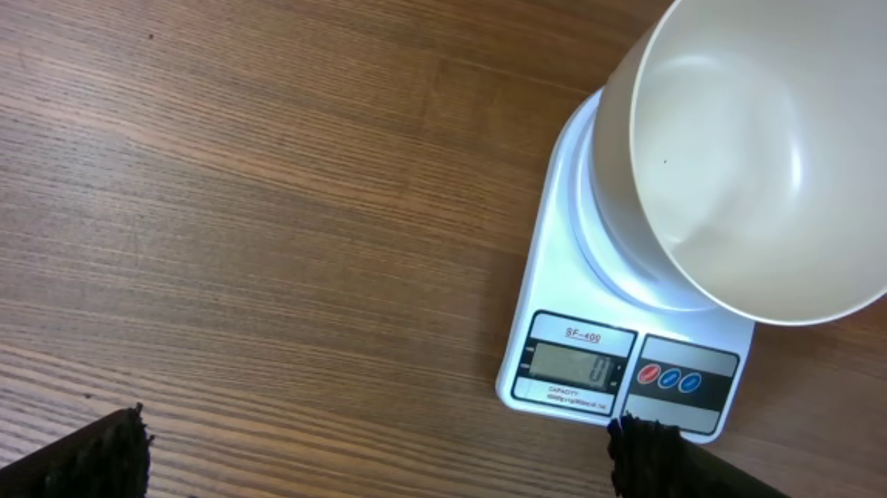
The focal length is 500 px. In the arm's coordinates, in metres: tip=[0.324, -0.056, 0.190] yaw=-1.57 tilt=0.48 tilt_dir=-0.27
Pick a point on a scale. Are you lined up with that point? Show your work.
Scale: at (627, 347)
Going straight down, the gripper lands at: (345, 321)
Offset right in the picture ≈ 0.168 m
Offset up in the picture ≈ -0.015 m
Picture right, in the arm's axes = (cos(yaw), sin(yaw)) = (cos(-1.57), sin(-1.57)) = (0.001, -1.000)
Picture up, in the arm's axes = (-sin(yaw), cos(yaw)) = (1.000, 0.001)
Move = offset right × picture right + offset up × picture up = 0.168 × (0.001, -1.000) + (-0.015) × (1.000, 0.001) = (-0.015, -0.168) m
New position = tip + move = (0.324, -0.056) + (-0.015, -0.168) = (0.309, -0.224) m
Distance to move = √((-0.015)² + (-0.168)²) = 0.169 m
Lined up (within 0.02 m)? 0.169 ≥ 0.02, so no
